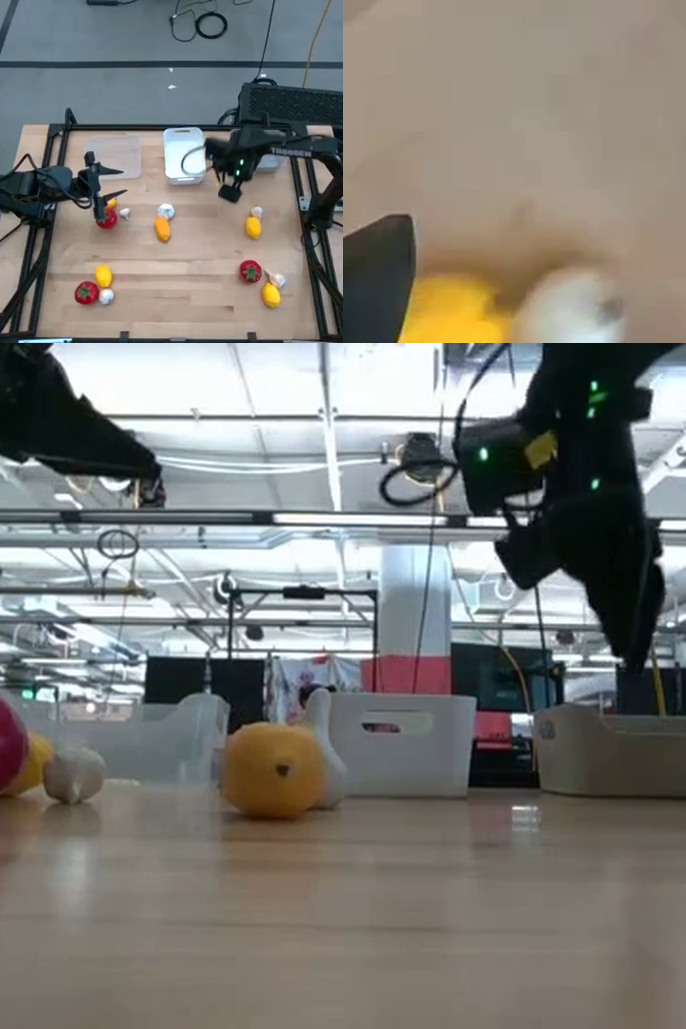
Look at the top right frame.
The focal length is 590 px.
Operator: How far apart are the spot at pixel (593, 13) and the lemon seen at (438, 340) in real space, point to point? Answer in m.
Robot: 0.123 m
Operator: Roughly how far is the spot at pixel (581, 148) from the spot at pixel (637, 172) in the actual scene? Answer in m.
Robot: 0.023 m
Operator: How far is the spot at pixel (655, 214) from me, looking through this camera? Answer in m.
Robot: 0.223 m
Operator: What's the range from the camera to the spot at pixel (402, 143)? Answer in m.
Robot: 0.222 m
Operator: From the spot at pixel (402, 143), how far is the spot at pixel (484, 190)? Answer in m.
Robot: 0.035 m
Operator: What's the distance from my viewpoint to the spot at pixel (422, 50)? Answer in m.
Robot: 0.203 m
